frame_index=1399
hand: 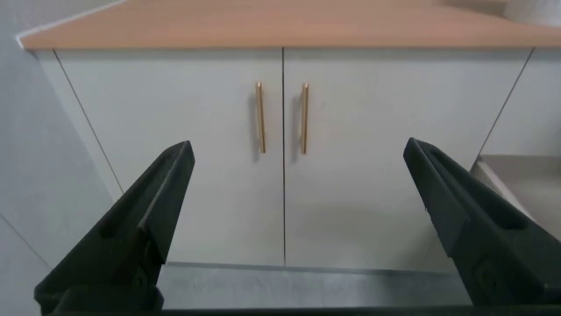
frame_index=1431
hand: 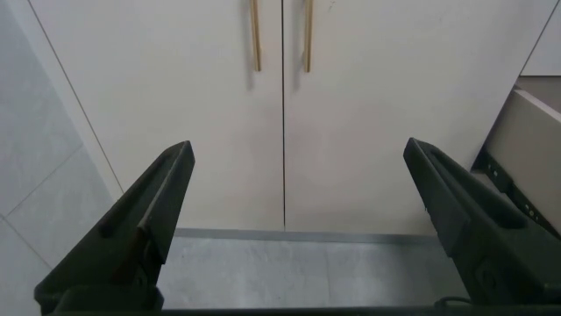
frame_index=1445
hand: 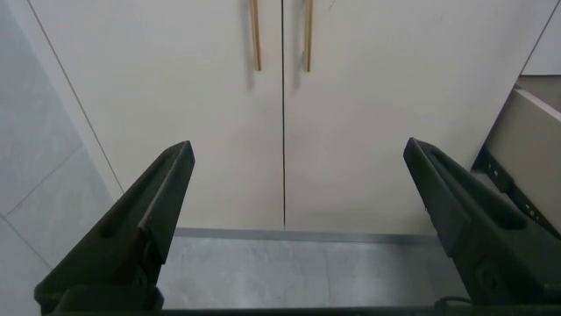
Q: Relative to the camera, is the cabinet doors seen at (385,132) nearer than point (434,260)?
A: yes
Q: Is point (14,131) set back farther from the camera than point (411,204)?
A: no
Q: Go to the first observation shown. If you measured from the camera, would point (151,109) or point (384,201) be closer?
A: point (151,109)
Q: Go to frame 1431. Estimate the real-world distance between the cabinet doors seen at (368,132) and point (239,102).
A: ~0.273 metres
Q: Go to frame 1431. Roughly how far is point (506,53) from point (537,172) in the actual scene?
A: ~0.210 metres
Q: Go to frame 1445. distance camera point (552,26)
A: ~0.448 metres
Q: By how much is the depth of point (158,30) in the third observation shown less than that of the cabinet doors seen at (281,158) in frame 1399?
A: 0.162 metres
